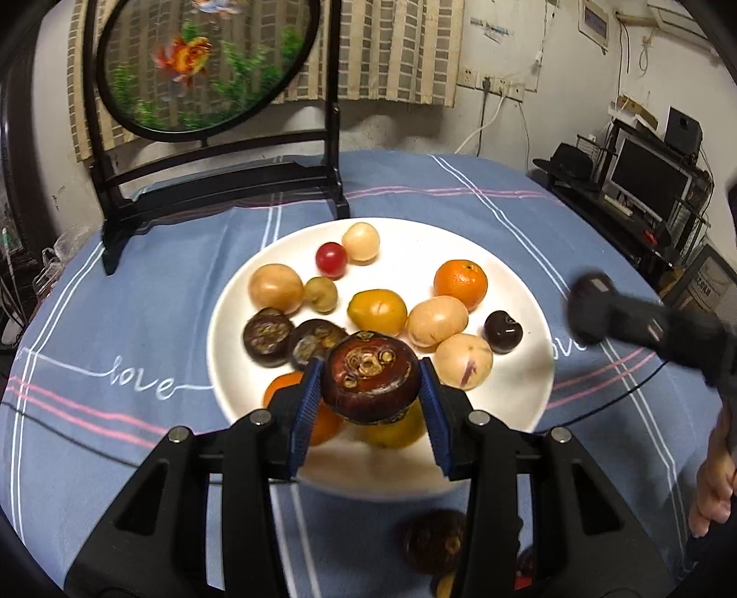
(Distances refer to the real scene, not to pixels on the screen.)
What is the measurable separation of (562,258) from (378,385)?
325 mm

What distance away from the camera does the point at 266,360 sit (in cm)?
17.9

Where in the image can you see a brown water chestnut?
[371,382]

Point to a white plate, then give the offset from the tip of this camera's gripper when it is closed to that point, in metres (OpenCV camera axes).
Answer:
(516, 396), offset (0.103, 0.038, 0.036)

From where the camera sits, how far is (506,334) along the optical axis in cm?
19.0

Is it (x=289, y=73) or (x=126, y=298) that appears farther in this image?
(x=289, y=73)

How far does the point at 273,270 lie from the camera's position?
21.3cm

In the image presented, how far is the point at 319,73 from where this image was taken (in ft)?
2.310

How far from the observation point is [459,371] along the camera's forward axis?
0.167 m

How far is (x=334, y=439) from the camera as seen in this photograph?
0.153 meters

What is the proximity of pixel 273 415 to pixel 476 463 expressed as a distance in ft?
0.200

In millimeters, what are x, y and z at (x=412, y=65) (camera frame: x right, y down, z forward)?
(132, -685, 647)

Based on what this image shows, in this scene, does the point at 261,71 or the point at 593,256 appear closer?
the point at 261,71

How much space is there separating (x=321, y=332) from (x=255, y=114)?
29.1 cm

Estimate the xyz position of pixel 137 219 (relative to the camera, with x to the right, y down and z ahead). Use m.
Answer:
(-0.340, -0.106, 0.305)

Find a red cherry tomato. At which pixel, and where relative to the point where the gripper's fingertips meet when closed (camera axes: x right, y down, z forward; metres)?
[330, 260], offset (-0.032, -0.062, 0.116)

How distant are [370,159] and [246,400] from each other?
1.545 feet

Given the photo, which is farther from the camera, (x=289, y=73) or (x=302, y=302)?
(x=289, y=73)

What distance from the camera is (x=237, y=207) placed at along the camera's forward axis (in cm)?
36.0

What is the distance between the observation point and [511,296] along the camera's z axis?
0.752 feet
